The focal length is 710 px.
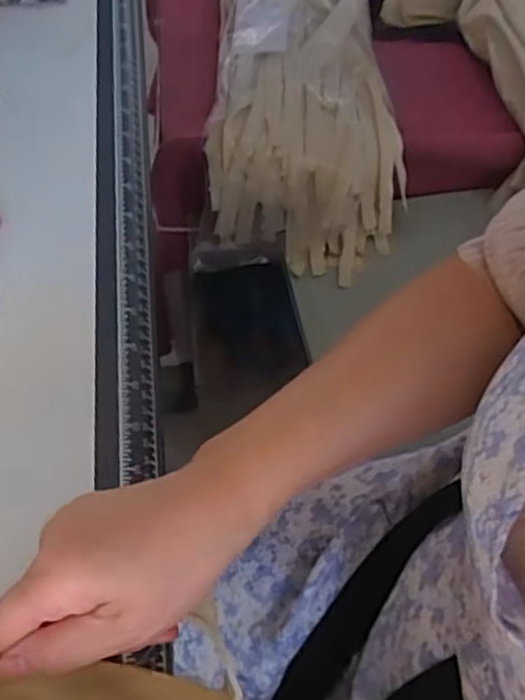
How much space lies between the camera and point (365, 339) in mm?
373

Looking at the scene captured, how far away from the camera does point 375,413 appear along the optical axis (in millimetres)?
344

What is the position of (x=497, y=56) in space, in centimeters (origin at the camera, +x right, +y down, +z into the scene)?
(27.3, -34.1, 81.5)

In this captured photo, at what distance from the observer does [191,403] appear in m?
1.172

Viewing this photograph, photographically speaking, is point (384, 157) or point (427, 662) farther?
point (384, 157)

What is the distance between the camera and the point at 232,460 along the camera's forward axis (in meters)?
0.319

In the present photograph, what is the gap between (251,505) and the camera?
311 millimetres

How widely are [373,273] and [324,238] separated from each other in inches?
2.76

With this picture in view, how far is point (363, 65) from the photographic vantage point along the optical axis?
0.830 metres

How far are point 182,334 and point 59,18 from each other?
0.603m

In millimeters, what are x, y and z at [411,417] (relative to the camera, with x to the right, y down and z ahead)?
(73, 33, 351)

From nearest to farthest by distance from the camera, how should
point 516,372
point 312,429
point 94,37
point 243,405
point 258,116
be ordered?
point 516,372
point 312,429
point 94,37
point 258,116
point 243,405

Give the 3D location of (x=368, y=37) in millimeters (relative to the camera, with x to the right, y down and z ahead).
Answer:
(128, -379, 848)

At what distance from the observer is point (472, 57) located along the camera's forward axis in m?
0.865

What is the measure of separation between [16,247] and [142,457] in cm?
16.8

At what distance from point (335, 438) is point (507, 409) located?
83mm

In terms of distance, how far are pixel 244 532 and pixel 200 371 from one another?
0.854 metres

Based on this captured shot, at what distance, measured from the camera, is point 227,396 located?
1.166 metres

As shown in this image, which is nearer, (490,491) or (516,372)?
(490,491)

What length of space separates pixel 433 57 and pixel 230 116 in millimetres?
296

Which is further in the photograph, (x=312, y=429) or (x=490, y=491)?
(x=312, y=429)

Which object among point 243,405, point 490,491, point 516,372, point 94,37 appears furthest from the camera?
point 243,405

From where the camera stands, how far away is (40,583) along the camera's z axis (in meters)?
0.278
